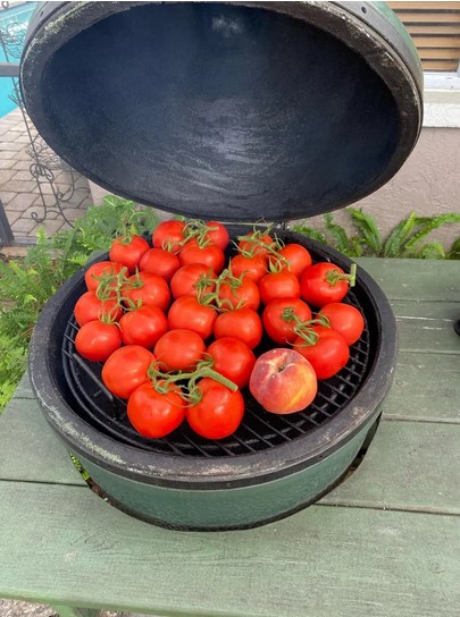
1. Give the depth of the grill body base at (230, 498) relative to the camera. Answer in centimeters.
about 82.7 centimetres
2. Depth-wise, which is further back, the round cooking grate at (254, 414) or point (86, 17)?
the round cooking grate at (254, 414)
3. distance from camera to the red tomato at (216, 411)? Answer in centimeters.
about 81.5 centimetres
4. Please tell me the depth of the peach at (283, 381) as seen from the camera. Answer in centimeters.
about 81.5 centimetres
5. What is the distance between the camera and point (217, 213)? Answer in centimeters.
about 103.3 centimetres
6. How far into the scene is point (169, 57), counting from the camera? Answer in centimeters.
about 94.2 centimetres
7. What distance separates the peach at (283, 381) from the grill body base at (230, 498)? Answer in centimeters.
about 15.0 centimetres
